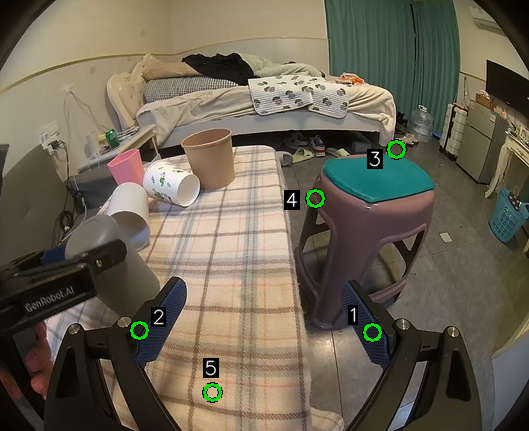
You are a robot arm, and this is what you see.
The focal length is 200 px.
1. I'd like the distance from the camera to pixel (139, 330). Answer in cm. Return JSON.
{"value_cm": 6.1}
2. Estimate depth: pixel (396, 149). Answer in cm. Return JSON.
{"value_cm": 163.4}
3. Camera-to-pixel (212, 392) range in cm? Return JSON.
{"value_cm": 12.1}
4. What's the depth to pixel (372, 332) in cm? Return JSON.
{"value_cm": 6.9}
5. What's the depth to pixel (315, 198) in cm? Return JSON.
{"value_cm": 48.4}
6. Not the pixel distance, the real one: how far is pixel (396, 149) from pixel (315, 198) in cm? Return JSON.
{"value_cm": 178.7}
